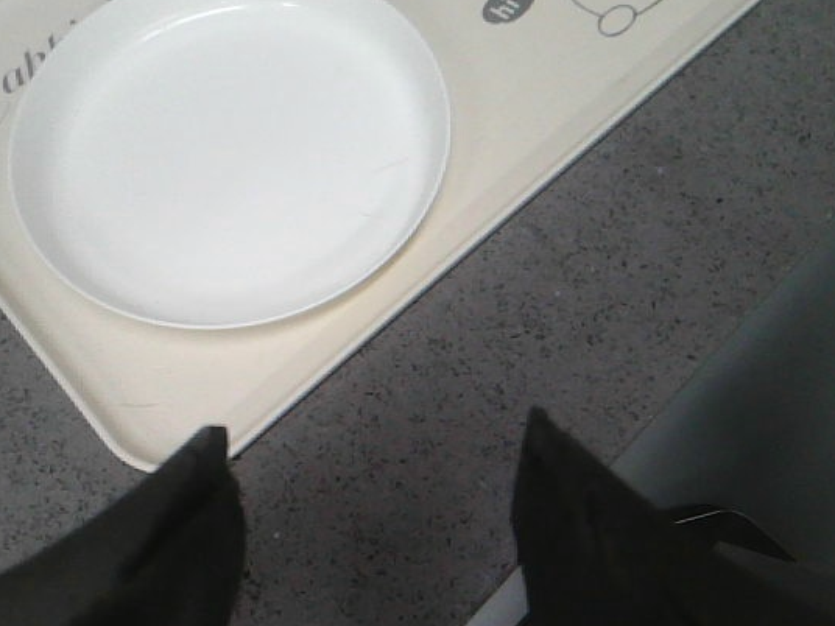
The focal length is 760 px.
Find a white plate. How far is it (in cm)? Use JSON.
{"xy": [229, 147], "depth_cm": 33.7}
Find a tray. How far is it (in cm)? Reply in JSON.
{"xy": [547, 56], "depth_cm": 35.0}
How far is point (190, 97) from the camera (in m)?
0.348
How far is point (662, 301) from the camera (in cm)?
30.1
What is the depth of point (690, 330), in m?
0.296
